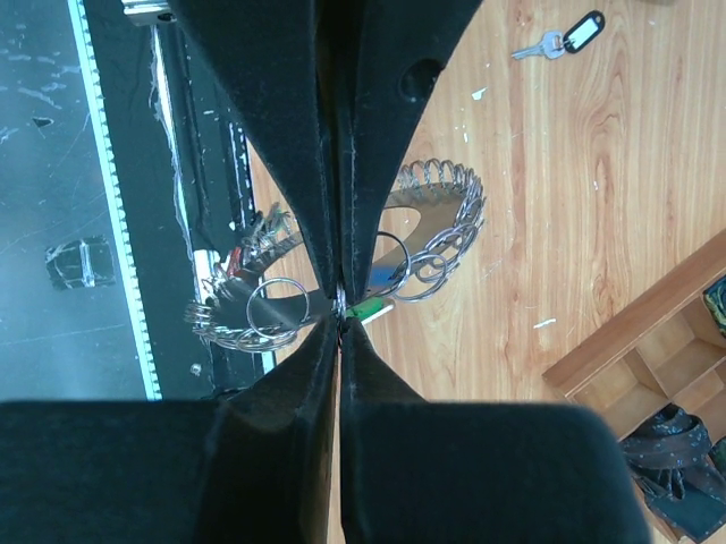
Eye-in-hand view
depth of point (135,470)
3.0 cm
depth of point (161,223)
41.0 cm
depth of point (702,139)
46.6 cm
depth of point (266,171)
41.5 cm
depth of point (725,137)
46.9 cm
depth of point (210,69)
6.8 cm
